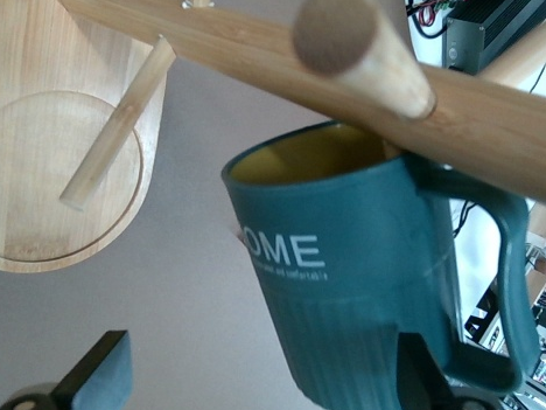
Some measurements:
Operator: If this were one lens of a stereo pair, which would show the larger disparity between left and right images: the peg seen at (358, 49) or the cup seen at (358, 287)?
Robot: the peg
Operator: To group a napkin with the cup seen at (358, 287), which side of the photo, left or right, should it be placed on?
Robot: right
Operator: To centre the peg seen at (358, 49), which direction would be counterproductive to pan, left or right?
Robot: left
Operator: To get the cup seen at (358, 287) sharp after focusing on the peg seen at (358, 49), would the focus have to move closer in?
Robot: no
